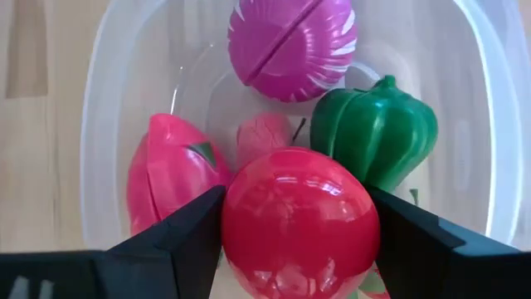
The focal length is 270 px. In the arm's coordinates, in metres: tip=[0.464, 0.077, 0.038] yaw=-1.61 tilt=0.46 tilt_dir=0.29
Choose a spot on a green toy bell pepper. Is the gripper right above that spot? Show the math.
Green toy bell pepper: pixel (377, 134)
Where the gripper would land: (293, 197)
Error right in the image ≈ 0.030 m
Error up in the image ≈ 0.023 m
Image right, in the arm's axes = (cos(yaw), sin(yaw)) = (cos(-1.61), sin(-1.61)) = (-0.039, -0.999)
Image up, in the arm's axes = (-sin(yaw), cos(yaw)) = (0.999, -0.039)
Move = error right * image right + error up * image up = 0.030 * (-0.039, -0.999) + 0.023 * (0.999, -0.039) = (0.022, -0.031) m
New position = tip + move = (0.464, 0.077) + (0.022, -0.031) = (0.486, 0.046) m
Length of the move = sqrt(0.022^2 + (-0.031)^2) = 0.038 m
Lined up (within 0.02 m)? 0.038 >= 0.02, so no
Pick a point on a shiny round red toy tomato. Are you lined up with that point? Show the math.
Shiny round red toy tomato: pixel (299, 219)
Where the gripper would land: (293, 197)
Error right in the image ≈ 0.003 m
Error up in the image ≈ -0.004 m
Image right, in the arm's axes = (cos(yaw), sin(yaw)) = (cos(-1.61), sin(-1.61)) = (-0.039, -0.999)
Image up, in the arm's axes = (-sin(yaw), cos(yaw)) = (0.999, -0.039)
Move = error right * image right + error up * image up = 0.003 * (-0.039, -0.999) + (-0.004) * (0.999, -0.039) = (-0.004, -0.003) m
New position = tip + move = (0.464, 0.077) + (-0.004, -0.003) = (0.460, 0.074) m
Length of the move = sqrt((-0.004)^2 + (-0.003)^2) = 0.005 m
Lined up (within 0.02 m)? 0.005 < 0.02, so yes
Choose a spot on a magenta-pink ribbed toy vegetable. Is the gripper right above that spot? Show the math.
Magenta-pink ribbed toy vegetable: pixel (290, 45)
Where the gripper would land: (293, 197)
Error right in the image ≈ 0.000 m
Error up in the image ≈ 0.055 m
Image right, in the arm's axes = (cos(yaw), sin(yaw)) = (cos(-1.61), sin(-1.61)) = (-0.039, -0.999)
Image up, in the arm's axes = (-sin(yaw), cos(yaw)) = (0.999, -0.039)
Move = error right * image right + error up * image up = 0.000 * (-0.039, -0.999) + 0.055 * (0.999, -0.039) = (0.055, -0.002) m
New position = tip + move = (0.464, 0.077) + (0.055, -0.002) = (0.519, 0.075) m
Length of the move = sqrt(0.055^2 + (-0.002)^2) = 0.055 m
Lined up (within 0.02 m)? 0.055 >= 0.02, so no
